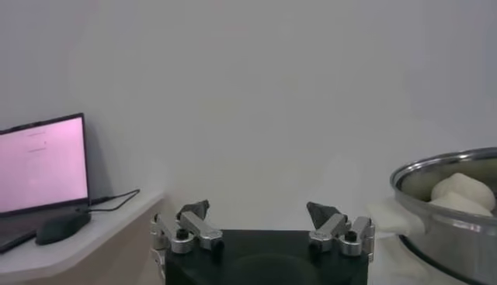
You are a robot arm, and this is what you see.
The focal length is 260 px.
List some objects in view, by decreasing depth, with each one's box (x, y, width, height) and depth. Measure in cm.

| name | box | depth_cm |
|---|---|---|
| laptop | [0, 113, 89, 140] | 67.2 |
| black computer mouse | [36, 212, 55, 34] | 45.0 |
| white bun | [431, 173, 64, 38] | 37.6 |
| white bun | [429, 192, 63, 25] | 33.7 |
| metal cooking pot | [391, 147, 106, 138] | 25.0 |

